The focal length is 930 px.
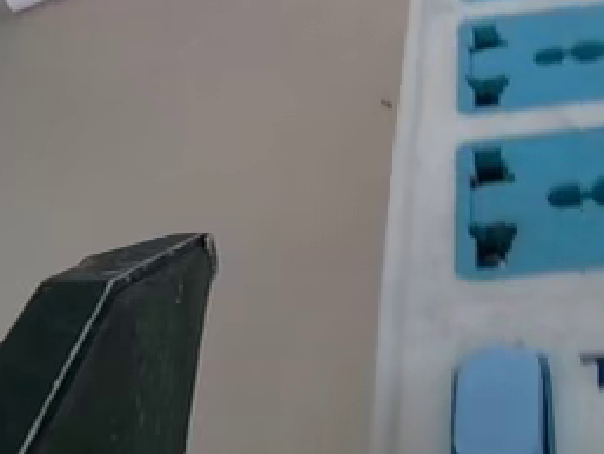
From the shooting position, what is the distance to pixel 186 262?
98 mm

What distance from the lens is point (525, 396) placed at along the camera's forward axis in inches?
4.67

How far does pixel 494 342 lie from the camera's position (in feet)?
0.42

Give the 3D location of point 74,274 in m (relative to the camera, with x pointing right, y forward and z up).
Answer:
(-0.019, 0.082, -0.004)

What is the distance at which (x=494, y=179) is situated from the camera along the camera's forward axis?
159 mm

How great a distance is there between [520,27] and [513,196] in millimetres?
54

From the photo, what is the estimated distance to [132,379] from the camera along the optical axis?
0.263 ft

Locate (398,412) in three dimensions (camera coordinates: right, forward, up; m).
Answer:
(0.013, 0.125, -0.025)

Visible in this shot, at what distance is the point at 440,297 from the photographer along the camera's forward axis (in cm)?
13.8

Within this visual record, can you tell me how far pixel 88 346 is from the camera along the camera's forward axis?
0.07m

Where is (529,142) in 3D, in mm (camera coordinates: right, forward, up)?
(40, 160, 15)

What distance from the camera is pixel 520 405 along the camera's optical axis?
0.12 metres

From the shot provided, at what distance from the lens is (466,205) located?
5.96 inches
